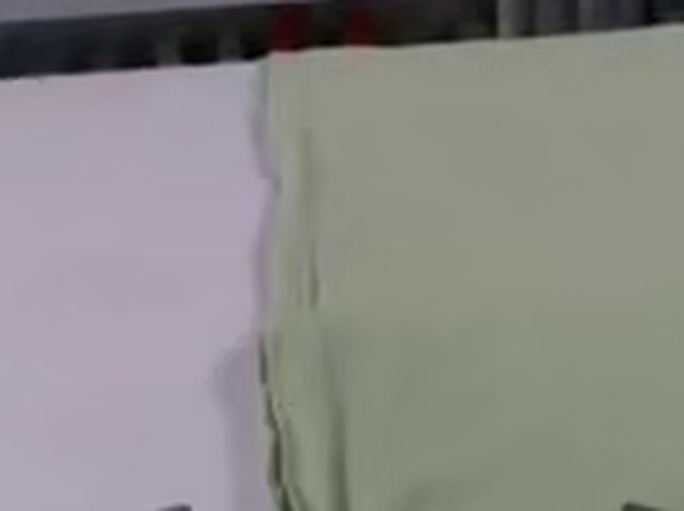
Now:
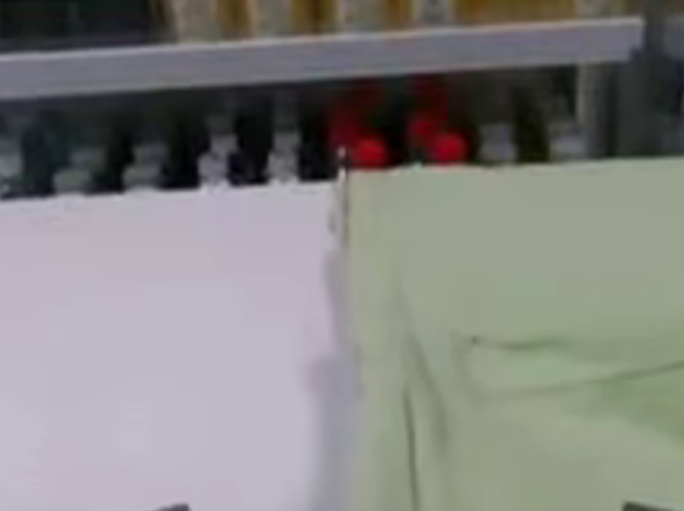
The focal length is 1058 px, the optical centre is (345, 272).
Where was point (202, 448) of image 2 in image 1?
[152, 231]
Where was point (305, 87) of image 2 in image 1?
[244, 13]
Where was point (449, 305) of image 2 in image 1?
[339, 141]
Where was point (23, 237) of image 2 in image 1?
[6, 107]
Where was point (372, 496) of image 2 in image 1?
[273, 252]
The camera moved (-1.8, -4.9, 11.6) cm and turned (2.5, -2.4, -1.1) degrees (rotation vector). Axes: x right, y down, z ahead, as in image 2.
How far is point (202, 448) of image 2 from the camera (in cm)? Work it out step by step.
Same point in image 1: (152, 231)
Lens distortion: small
With the camera's turn undone = (152, 231) rotated by (-2.5, 2.4, 1.1) degrees = (198, 274)
Parallax in y = 274 - 448 = -174 px
Pixels from centre = 274 - 272 = 2 px
Depth = (focal length * move down - pixels from centre * move ahead) / parallax = (1058 * (-4.9) - 2 * 11.6) / (-174) = (-5184.2 - 23.2) / (-174) = -5207.4 / (-174) = 29.9 cm
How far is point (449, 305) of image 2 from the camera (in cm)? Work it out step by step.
Same point in image 1: (339, 141)
Lens distortion: small
With the camera's turn undone = (339, 141) rotated by (-2.5, 2.4, 1.1) degrees = (385, 188)
Parallax in y = 188 - 305 = -117 px
Pixels from centre = 188 - 272 = -84 px
Depth = (focal length * move down - pixels from centre * move ahead) / parallax = (1058 * (-4.9) - (-84) * 11.6) / (-117) = (-5184.2 - (-974.4)) / (-117) = -4209.8 / (-117) = 36.0 cm
